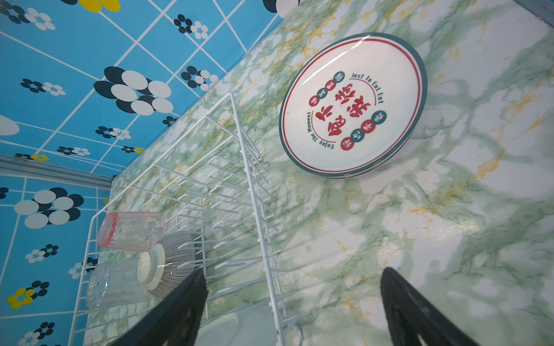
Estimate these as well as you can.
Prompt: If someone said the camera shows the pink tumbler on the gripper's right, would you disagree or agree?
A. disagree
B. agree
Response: A

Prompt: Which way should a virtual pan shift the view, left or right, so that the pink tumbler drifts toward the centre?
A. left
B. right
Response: A

